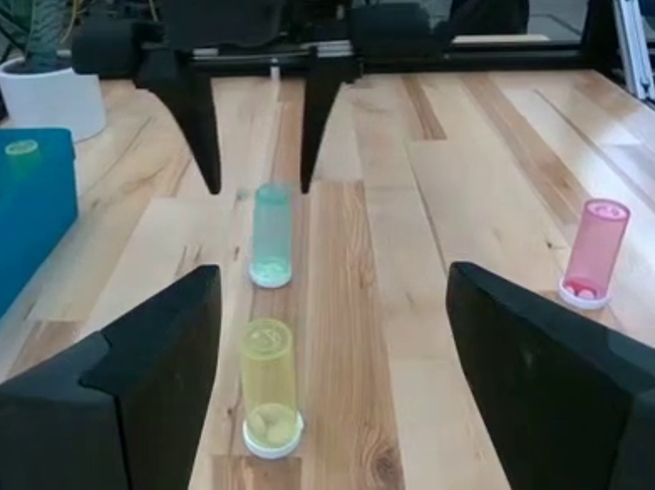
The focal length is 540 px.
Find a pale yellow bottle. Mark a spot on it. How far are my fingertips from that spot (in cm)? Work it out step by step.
Where the fingertips would meet: pixel (340, 290), depth ~ 11.0 cm
Pale yellow bottle: pixel (273, 425), depth ~ 23.8 cm
Forward = object depth - fingertip depth = 23.8 - 11.0 = 12.8 cm
Right of the fingertips ~ -1.7 cm
Down from the fingertips ~ 8.2 cm
Straight-line distance = sqrt(forward**2 + right**2 + down**2) = sqrt(12.8**2 + (-1.7)**2 + 8.2**2) = 15.3 cm
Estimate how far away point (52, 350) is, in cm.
30.5
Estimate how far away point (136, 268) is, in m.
0.370
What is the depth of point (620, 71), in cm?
70.4
